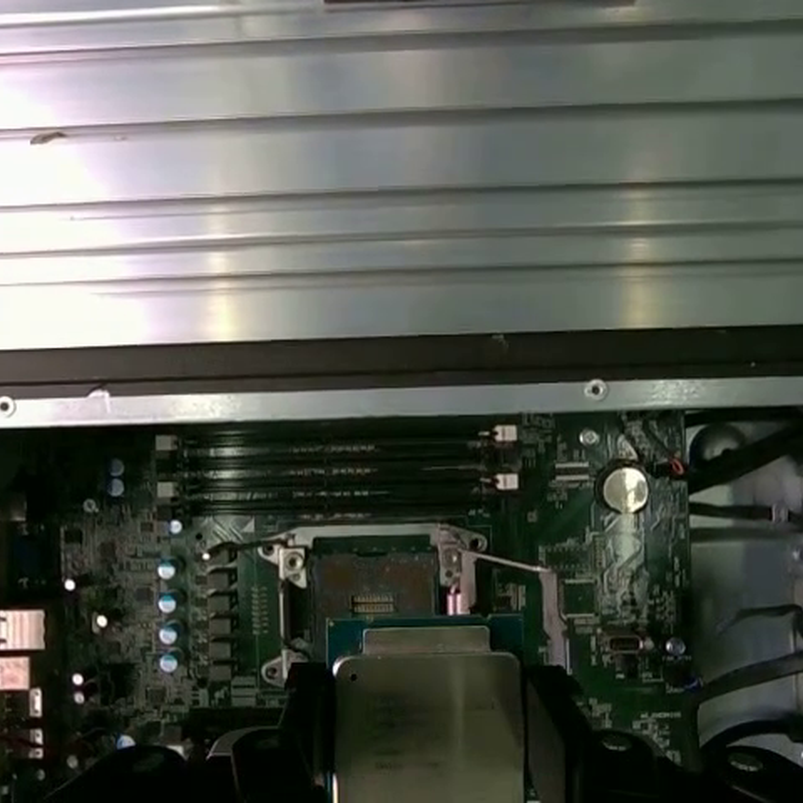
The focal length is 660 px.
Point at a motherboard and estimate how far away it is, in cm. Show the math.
Position in the image: (223, 552)
Opposite edges: (59, 594), (687, 584)
Size in the image = √((687 - 59)² + (594 - 584)²) = 628 px
Actual size ≈ 28.4 cm
Depth = focal length × actual size / size in the image = 660 × 28.4 / 628 = 29.8 cm
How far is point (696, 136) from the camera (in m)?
0.324
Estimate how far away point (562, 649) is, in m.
0.295
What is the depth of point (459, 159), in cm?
32.7
